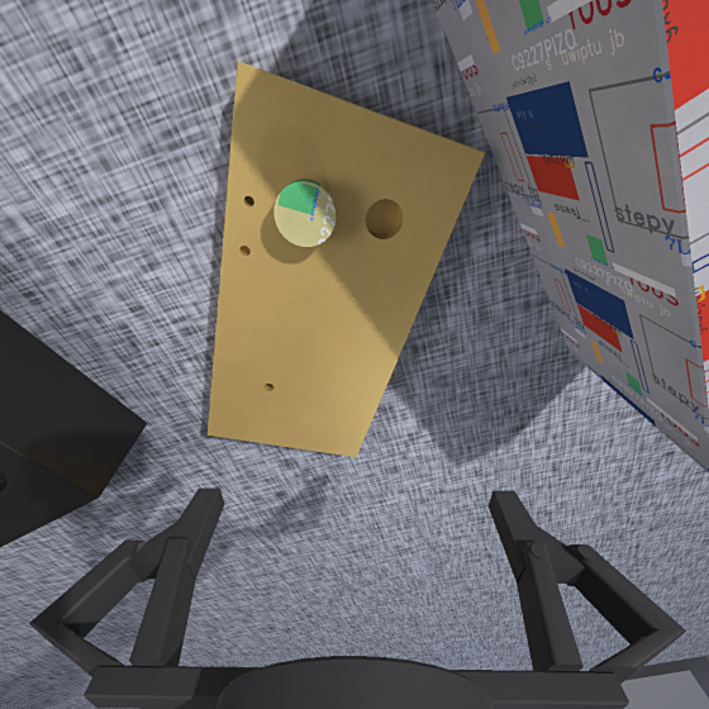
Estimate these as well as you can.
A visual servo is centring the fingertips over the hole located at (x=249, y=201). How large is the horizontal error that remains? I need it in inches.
roughly 4.1 inches
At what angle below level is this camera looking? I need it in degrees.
roughly 57 deg
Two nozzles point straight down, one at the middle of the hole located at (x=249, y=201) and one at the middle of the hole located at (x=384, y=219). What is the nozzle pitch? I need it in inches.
roughly 2.4 inches
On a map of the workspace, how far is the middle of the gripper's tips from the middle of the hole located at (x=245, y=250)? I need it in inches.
roughly 3.5 inches
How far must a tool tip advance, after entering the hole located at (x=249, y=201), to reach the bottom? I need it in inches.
roughly 0.3 inches
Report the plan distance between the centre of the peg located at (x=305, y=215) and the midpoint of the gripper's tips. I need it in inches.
roughly 3.7 inches
